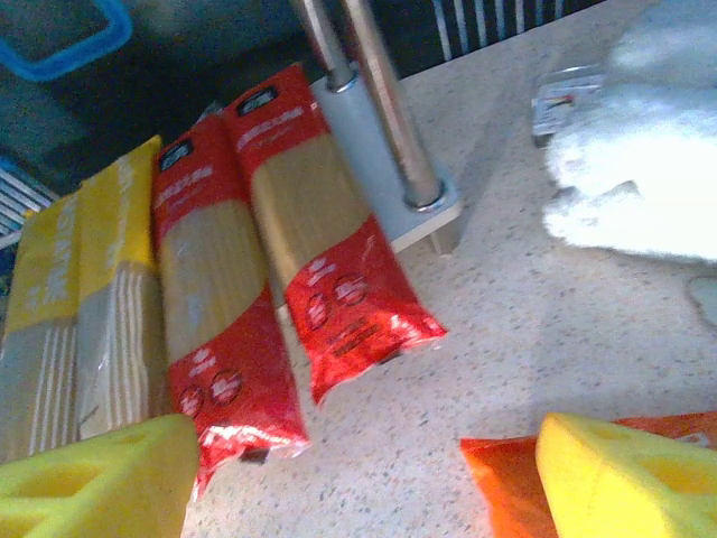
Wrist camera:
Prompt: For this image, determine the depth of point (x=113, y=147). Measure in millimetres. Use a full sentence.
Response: From where the picture was taken, point (x=113, y=147) is about 493 mm away.

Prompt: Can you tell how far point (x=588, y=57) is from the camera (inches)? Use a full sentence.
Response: Point (x=588, y=57) lies at roughly 15.4 in from the camera.

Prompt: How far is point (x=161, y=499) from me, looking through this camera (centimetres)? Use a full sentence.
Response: Point (x=161, y=499) lies at roughly 7.8 cm from the camera.

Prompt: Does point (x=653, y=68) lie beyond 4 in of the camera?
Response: Yes.

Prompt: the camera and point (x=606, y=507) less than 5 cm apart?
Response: No.

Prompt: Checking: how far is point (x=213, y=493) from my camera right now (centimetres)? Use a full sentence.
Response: From the viewpoint of this photo, point (x=213, y=493) is 32.5 cm away.

